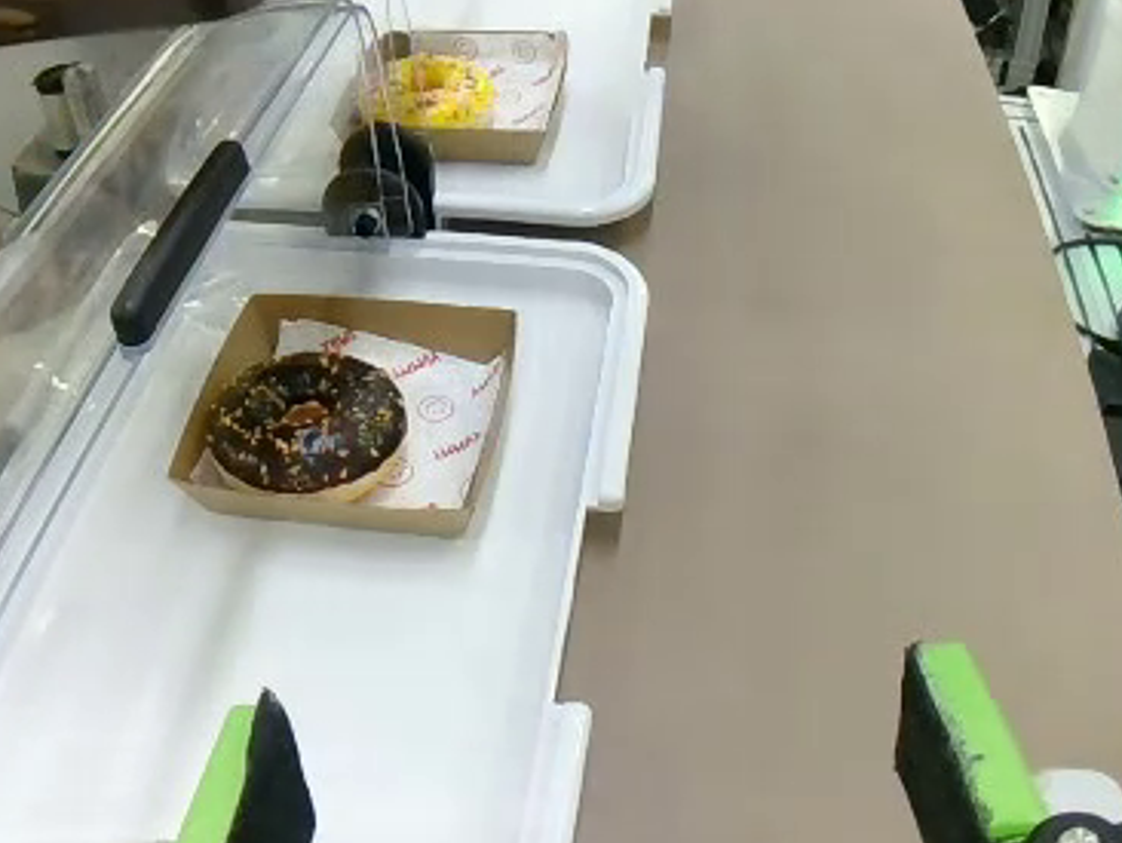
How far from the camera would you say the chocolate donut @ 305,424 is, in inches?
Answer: About 20.1in.
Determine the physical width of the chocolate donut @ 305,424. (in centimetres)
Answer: About 9.3cm.
